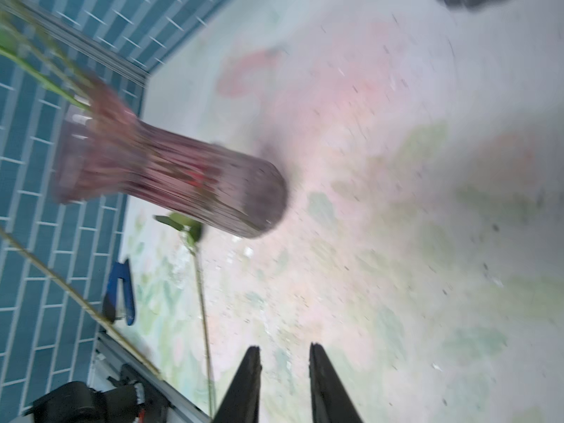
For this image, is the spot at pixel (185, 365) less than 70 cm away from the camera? yes
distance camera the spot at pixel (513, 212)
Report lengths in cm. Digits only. 17.9
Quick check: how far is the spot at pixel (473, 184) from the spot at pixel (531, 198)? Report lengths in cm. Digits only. 3.6
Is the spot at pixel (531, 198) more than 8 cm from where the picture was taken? yes
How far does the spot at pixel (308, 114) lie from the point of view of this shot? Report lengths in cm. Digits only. 32.1
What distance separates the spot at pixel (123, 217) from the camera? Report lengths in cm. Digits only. 72.6
